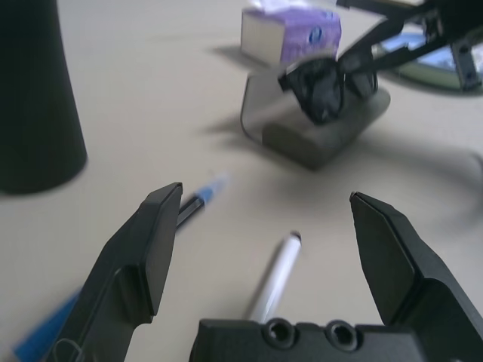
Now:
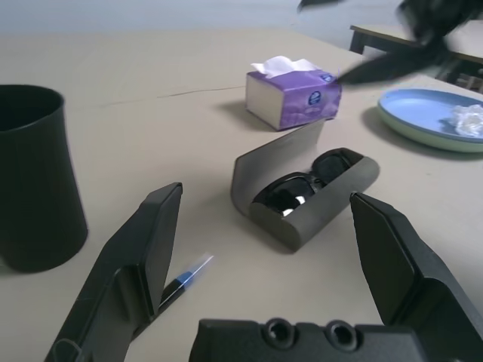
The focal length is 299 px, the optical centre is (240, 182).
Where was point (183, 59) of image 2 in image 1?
[167, 11]
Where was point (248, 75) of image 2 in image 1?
[244, 14]
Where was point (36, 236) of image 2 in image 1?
[34, 149]
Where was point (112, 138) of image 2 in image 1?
[101, 78]
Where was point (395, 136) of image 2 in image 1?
[397, 75]
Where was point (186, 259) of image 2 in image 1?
[201, 181]
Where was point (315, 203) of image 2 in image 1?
[333, 124]
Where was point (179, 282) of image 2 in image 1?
[200, 197]
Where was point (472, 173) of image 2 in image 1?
[477, 105]
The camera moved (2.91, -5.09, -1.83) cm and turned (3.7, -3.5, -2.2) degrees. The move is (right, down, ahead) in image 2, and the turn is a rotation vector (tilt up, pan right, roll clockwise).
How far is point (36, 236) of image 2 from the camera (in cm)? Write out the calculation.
Same point in image 1: (34, 149)
Lens distortion: small
Corrected for the turn = (34, 149) rotated by (-3.7, 3.5, 2.2) degrees = (62, 162)
Disparity in y = 162 - 236 = -74 px
Pixels from centre = 162 - 182 = -20 px
Depth = (focal length * move down - pixels from centre * move ahead) / disparity = (299 * (-5.09) - (-20) * (-1.83)) / (-74) = (-1521.91 - 36.6) / (-74) = -1558.51 / (-74) = 21.1 cm
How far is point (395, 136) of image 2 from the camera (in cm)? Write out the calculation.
Same point in image 1: (397, 75)
Lens distortion: small
Corrected for the turn = (397, 75) rotated by (-3.7, 3.5, 2.2) degrees = (421, 99)
Disparity in y = 99 - 136 = -37 px
Pixels from centre = 99 - 182 = -83 px
Depth = (focal length * move down - pixels from centre * move ahead) / disparity = (299 * (-5.09) - (-83) * (-1.83)) / (-37) = (-1521.91 - 151.89) / (-37) = -1673.8 / (-37) = 45.2 cm
